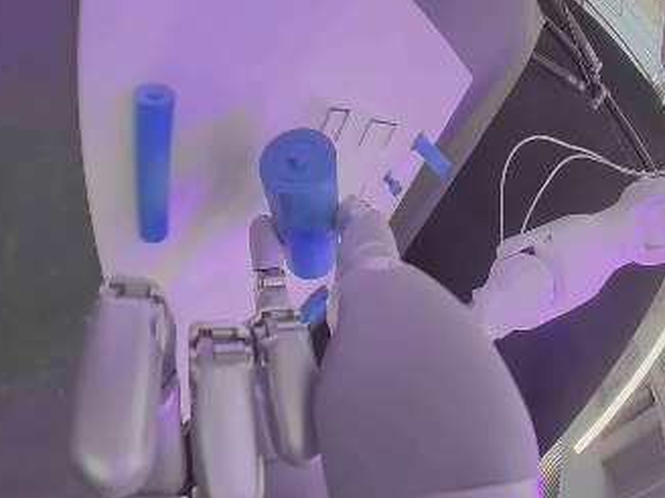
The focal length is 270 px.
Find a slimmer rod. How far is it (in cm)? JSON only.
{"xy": [153, 160], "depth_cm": 7.6}
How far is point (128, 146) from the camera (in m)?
0.08
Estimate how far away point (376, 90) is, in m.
0.17
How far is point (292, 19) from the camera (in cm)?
9.5
